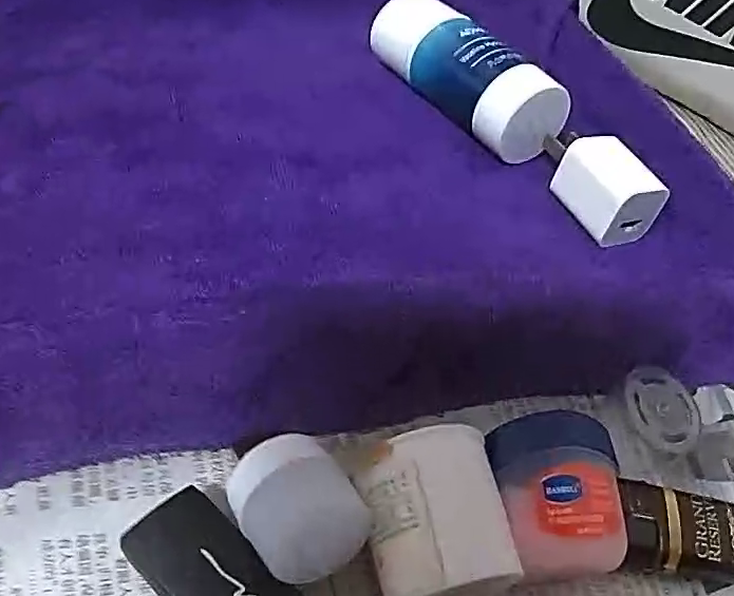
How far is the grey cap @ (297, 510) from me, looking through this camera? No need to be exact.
Approx. 114 mm.

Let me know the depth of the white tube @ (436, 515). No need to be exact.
Approx. 113 mm.

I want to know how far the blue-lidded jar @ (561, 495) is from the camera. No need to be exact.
Approx. 129 mm.

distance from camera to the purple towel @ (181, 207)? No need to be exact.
Approx. 183 mm.

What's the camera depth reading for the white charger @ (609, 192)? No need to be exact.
Approx. 203 mm.

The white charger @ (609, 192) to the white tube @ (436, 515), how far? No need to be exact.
Approx. 135 mm.

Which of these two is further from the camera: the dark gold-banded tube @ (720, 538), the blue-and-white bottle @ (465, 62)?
The blue-and-white bottle.

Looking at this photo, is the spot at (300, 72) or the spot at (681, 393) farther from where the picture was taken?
The spot at (300, 72).

